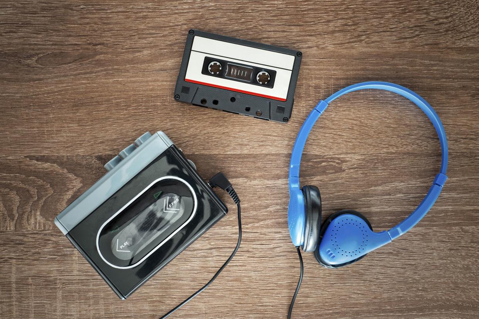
Question: How wide is the blue headphones at (x=349, y=224) from the gripper's point of view?
Answer: 0.114 meters

Question: Can I get the width of the headphone headband at (x=317, y=114)?
Answer: 0.135 meters

Question: What would you say the width of the blue ear cup at (x=346, y=239) is?
Answer: 0.045 meters

Question: Can you tell me whether the blue headphones at (x=349, y=224) or the blue ear cup at (x=346, y=239) is the bigger object?
Answer: The blue headphones

